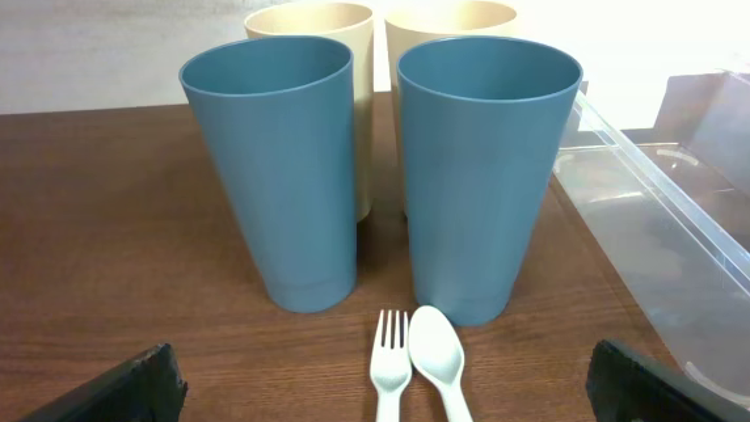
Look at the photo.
Give me the range from the camera to the container at (721, 195). Answer in cm. Roughly is fine. Answer: approximately 39 cm
In the approach direction, what's the distance between the fingertips and the white fork (cm)? Roughly is fine. Answer: approximately 13 cm
Should the end effector go left or right so it's aligned with the container at (721, 195)? Answer: right
